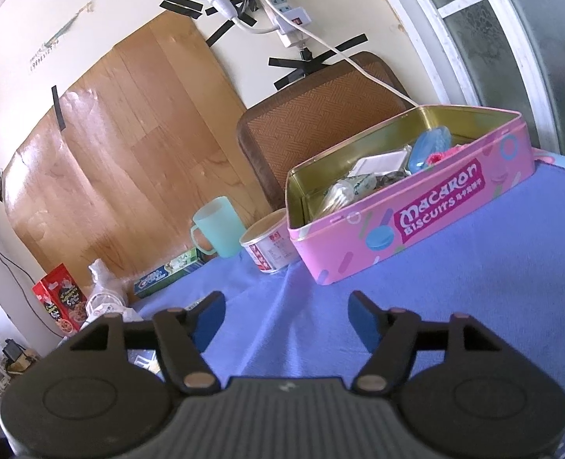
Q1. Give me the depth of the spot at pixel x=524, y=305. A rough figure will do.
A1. 14 cm

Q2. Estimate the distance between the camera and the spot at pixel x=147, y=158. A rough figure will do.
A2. 59 cm

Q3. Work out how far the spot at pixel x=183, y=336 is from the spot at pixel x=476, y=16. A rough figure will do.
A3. 62 cm

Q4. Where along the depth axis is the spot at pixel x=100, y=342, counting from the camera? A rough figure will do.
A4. 7 cm

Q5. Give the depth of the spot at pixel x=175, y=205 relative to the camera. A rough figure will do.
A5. 64 cm

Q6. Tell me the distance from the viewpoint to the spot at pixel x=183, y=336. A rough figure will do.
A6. 8 cm

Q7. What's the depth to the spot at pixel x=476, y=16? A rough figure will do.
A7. 33 cm

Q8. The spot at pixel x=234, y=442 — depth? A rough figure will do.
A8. 4 cm

